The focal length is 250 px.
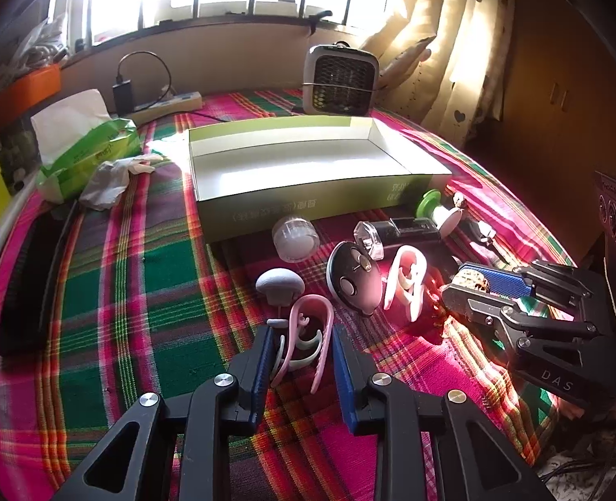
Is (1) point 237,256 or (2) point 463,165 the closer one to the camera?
(1) point 237,256

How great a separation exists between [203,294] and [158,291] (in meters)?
0.031

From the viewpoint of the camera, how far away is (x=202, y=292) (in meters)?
0.138

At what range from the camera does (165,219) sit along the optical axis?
177 mm

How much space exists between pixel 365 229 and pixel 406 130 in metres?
0.376

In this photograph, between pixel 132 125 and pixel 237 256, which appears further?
pixel 132 125

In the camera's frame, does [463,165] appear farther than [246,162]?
Yes

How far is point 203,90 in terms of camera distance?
0.498 meters

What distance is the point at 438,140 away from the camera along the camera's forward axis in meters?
0.422

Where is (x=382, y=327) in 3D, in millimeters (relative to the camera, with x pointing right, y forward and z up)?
(44, 138, -44)

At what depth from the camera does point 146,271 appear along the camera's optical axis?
0.142m

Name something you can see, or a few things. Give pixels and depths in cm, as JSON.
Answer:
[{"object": "pink clip", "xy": [307, 312], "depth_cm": 12.5}, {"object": "small heater", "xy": [339, 84], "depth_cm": 32.7}, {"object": "open green box", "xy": [261, 209], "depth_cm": 16.0}, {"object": "grey knob", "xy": [278, 282], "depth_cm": 12.5}]

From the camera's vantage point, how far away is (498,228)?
0.774 feet

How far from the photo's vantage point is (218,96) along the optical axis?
18.78 inches

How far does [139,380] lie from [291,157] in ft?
0.795

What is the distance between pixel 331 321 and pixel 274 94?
0.562 meters

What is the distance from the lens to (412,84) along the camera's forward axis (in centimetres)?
67.4

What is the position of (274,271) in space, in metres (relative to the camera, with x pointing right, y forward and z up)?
(-0.017, 0.127, -0.011)
